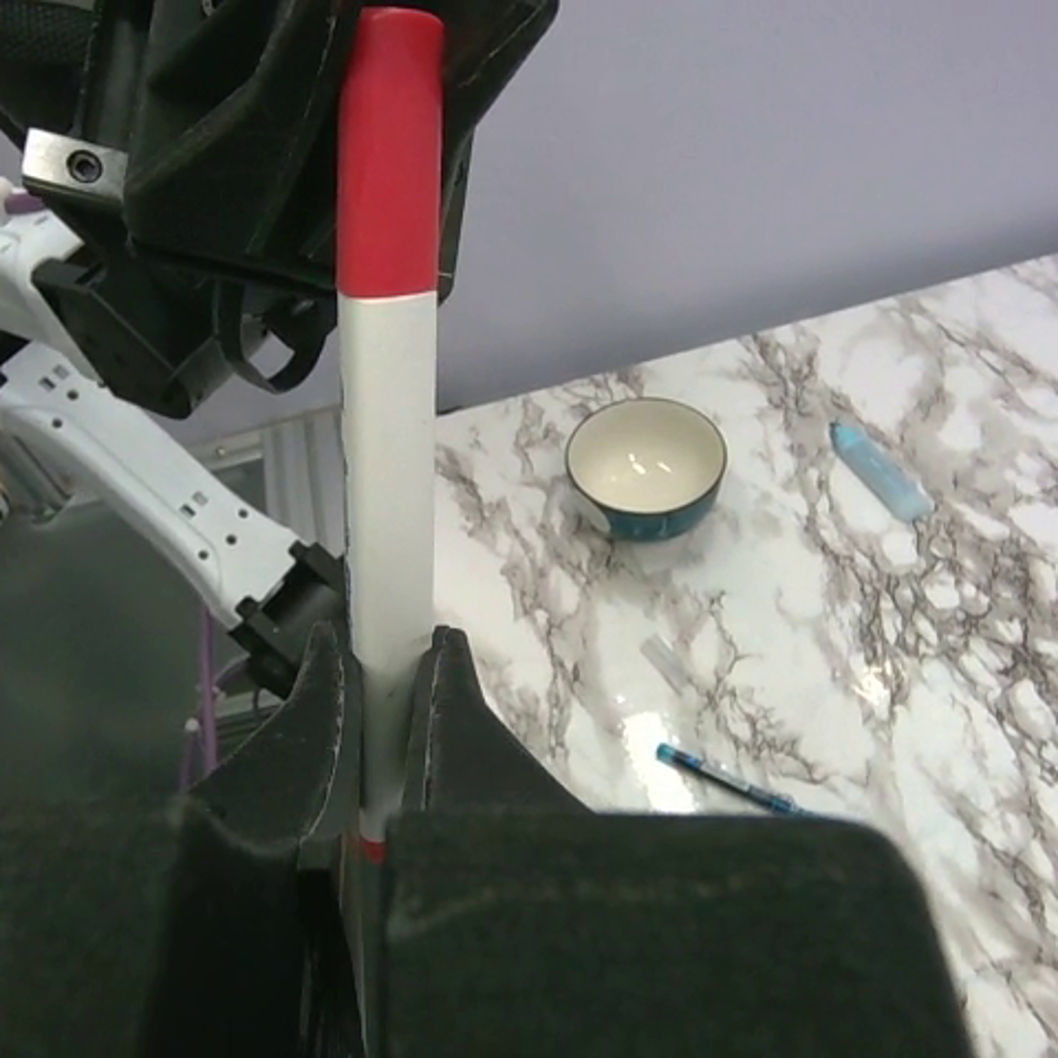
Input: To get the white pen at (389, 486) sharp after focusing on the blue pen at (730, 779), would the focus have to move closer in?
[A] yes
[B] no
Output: A
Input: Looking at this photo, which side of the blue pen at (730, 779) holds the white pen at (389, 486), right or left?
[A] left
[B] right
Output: A
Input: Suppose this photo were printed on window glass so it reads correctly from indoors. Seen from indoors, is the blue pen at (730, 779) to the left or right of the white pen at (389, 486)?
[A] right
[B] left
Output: A
